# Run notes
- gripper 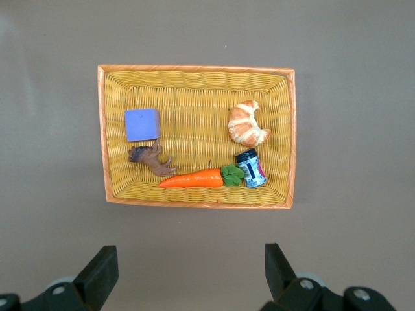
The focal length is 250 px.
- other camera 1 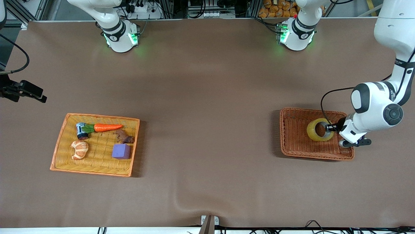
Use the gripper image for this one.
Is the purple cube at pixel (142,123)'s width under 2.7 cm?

No.

